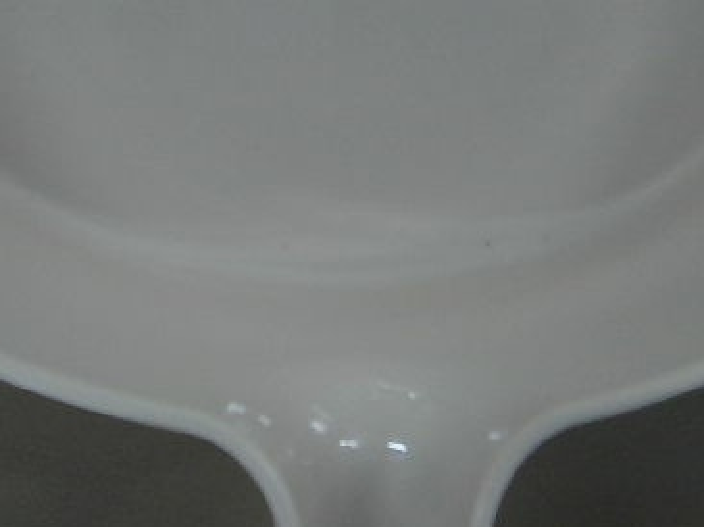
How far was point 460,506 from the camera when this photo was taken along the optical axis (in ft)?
0.445

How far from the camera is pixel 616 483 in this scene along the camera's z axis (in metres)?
0.218

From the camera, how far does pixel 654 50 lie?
18.2 cm

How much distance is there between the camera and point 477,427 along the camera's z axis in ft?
0.467

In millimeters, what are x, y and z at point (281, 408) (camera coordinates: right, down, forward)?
(-11, 23, 142)

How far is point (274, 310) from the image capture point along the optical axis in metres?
0.167

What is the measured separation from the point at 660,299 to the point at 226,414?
76 millimetres

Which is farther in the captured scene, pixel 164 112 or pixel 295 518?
pixel 164 112

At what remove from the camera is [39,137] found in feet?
0.566

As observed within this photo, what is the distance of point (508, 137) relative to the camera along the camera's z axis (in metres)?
0.182

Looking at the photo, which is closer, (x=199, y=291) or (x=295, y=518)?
(x=295, y=518)

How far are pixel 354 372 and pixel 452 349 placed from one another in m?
0.018

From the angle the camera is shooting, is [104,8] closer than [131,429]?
Yes

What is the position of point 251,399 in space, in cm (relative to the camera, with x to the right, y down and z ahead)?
(-1.6, 2.2, 14.3)

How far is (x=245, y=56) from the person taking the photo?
17.5 centimetres

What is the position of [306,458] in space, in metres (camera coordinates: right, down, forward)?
(-0.007, 0.030, 0.137)

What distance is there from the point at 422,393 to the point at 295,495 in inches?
1.10

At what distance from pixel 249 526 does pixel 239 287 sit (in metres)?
0.064

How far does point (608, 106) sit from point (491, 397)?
0.231 feet

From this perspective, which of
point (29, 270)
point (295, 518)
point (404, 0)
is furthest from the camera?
point (404, 0)

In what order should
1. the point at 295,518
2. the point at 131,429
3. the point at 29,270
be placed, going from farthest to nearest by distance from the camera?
the point at 131,429, the point at 29,270, the point at 295,518

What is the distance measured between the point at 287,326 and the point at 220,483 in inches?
2.32

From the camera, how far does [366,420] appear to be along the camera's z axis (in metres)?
0.144
